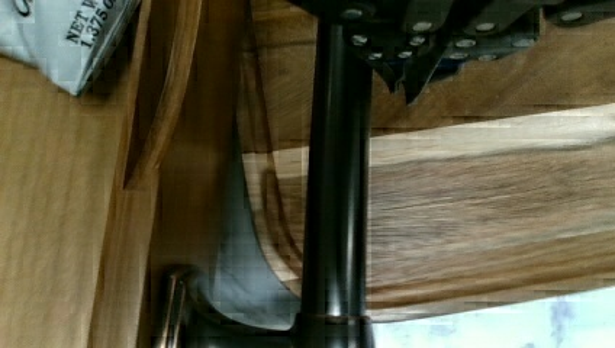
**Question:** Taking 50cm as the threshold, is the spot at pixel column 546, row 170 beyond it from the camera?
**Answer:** No

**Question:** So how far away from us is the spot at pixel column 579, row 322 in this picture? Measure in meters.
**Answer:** 0.219m

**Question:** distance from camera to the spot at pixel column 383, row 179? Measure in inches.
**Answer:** 8.7in

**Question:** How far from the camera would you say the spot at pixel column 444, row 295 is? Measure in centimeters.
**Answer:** 21.0cm

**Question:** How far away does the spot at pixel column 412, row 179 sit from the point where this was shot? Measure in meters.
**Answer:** 0.222m

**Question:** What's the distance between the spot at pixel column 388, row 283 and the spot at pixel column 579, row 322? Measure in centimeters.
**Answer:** 9.8cm

